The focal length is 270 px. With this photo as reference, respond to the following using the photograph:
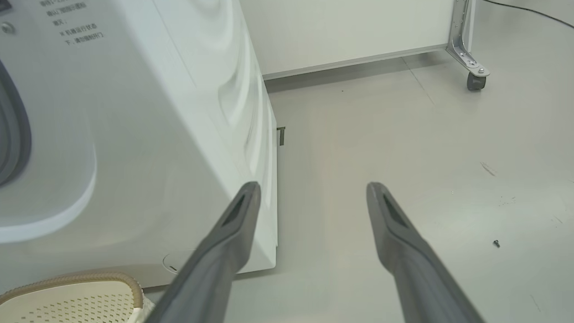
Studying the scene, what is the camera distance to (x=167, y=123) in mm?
258

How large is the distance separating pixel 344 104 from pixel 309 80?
215mm

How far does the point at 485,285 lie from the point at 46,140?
0.613 metres

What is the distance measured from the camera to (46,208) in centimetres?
35.0

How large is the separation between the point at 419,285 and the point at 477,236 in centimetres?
51.2

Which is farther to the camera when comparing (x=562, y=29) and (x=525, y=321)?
(x=562, y=29)

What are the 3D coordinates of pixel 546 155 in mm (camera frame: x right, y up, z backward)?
(563, 15, -551)

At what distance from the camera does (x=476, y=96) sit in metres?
0.748

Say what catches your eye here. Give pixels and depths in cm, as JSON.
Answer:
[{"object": "small caster", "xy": [474, 82], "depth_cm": 74.1}, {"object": "white partition panel", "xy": [347, 10], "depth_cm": 76.5}, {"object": "floor", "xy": [446, 148], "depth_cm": 63.2}]

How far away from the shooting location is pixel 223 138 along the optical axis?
1.122 feet

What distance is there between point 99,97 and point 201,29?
165 mm

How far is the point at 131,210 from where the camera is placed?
1.101 feet

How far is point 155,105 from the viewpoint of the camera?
0.246m

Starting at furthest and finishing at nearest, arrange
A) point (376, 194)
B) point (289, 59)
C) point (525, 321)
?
point (289, 59)
point (525, 321)
point (376, 194)

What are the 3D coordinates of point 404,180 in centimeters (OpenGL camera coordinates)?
(26.2, -4.1, -59.1)

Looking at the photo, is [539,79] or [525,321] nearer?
[525,321]

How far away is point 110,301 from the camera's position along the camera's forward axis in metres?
0.430

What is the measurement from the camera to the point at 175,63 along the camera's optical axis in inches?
10.30
